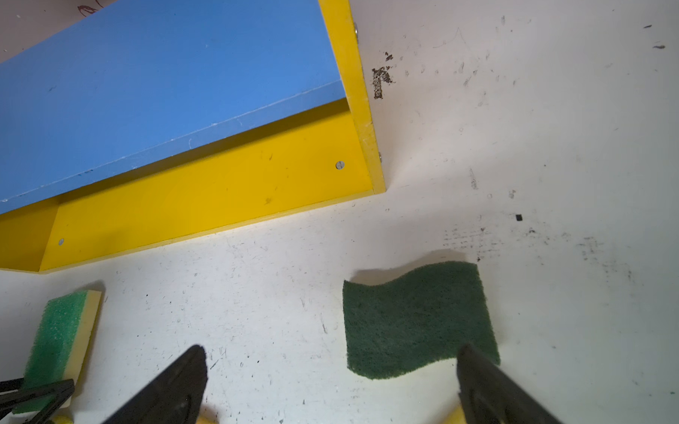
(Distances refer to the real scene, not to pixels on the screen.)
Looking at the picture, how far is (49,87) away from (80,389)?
1.002ft

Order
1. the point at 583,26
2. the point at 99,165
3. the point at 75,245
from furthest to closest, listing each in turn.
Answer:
the point at 75,245
the point at 583,26
the point at 99,165

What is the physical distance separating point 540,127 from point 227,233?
34.1cm

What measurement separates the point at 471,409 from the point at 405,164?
212 mm

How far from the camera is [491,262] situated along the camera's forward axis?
0.712ft

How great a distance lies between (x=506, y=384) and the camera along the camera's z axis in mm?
74

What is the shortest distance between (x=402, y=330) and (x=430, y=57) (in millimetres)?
284

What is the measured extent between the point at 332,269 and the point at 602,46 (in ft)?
1.089

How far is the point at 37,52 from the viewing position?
0.266m

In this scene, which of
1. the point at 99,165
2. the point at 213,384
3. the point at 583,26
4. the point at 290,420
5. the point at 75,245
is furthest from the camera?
the point at 75,245

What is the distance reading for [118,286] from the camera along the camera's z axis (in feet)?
1.031

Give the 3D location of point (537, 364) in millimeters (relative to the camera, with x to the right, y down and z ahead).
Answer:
(143, 104, 188)

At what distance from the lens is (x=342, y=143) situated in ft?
0.923

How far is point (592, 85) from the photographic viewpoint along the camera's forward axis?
0.244 meters

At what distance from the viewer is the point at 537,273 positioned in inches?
8.12

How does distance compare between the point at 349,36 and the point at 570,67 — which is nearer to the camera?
the point at 349,36

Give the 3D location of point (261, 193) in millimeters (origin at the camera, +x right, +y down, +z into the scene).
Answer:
(-90, -20, 289)

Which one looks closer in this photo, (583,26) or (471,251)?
(471,251)

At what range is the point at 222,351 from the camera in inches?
9.92

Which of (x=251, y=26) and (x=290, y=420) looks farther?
(x=290, y=420)

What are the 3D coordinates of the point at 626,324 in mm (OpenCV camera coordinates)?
(201, 74, 183)

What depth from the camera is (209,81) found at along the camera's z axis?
0.545 ft

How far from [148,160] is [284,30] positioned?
0.404 feet
